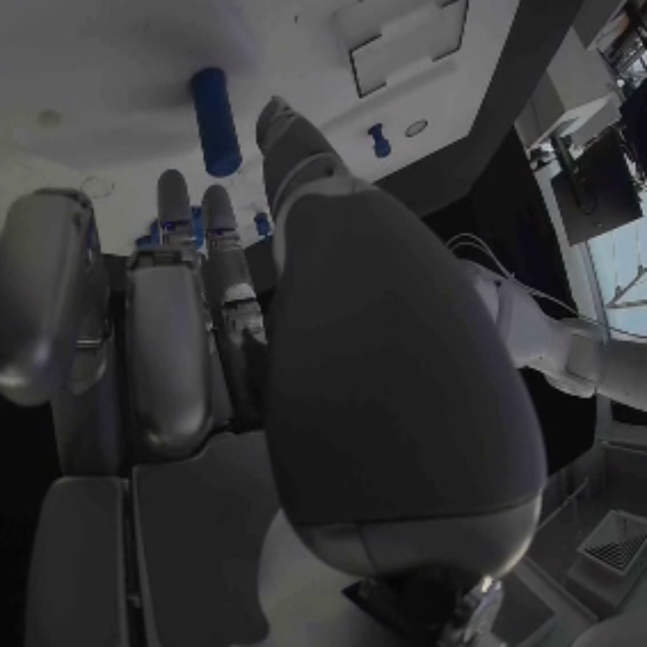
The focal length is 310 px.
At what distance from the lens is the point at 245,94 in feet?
0.421

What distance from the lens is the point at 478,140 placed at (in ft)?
1.196

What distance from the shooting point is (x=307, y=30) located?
0.118 m

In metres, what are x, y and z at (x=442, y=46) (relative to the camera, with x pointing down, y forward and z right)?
(-0.116, 0.133, 0.069)

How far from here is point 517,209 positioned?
125.4cm

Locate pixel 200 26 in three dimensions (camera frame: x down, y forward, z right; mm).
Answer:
(-86, 83, -44)

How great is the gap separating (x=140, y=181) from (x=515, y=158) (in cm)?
160.3

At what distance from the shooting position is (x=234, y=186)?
0.230 meters

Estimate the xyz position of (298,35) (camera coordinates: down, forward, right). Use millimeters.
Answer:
(-109, 119, -10)

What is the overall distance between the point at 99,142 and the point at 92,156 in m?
0.012

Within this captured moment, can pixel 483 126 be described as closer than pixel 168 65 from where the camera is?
No

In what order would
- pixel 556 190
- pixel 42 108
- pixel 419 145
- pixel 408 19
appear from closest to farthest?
1. pixel 42 108
2. pixel 408 19
3. pixel 419 145
4. pixel 556 190

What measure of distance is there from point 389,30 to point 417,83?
0.264 ft

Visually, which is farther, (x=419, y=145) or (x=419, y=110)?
(x=419, y=145)

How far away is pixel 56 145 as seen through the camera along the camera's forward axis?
3.73 inches

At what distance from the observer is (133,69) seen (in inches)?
3.35

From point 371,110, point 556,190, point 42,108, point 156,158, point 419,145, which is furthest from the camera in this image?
point 556,190

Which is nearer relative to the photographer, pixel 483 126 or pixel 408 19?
pixel 408 19

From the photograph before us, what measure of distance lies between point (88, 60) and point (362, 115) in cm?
17.5

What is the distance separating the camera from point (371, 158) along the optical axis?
27.1 centimetres

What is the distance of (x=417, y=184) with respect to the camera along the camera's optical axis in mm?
434

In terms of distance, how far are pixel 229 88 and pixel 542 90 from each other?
65.30 inches

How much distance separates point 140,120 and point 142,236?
149mm
